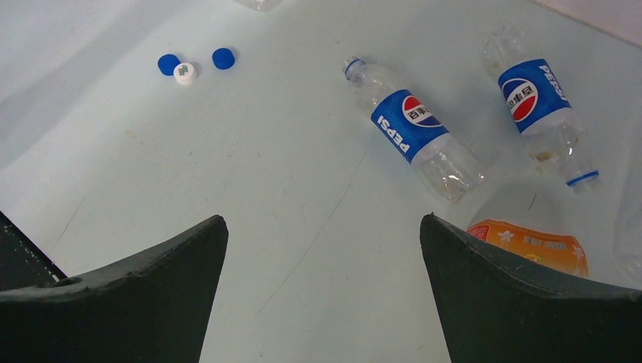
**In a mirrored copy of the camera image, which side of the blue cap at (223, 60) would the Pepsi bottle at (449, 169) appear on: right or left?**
left

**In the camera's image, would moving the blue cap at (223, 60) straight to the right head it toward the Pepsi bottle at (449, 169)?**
yes

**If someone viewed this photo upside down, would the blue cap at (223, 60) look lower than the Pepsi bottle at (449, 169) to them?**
yes

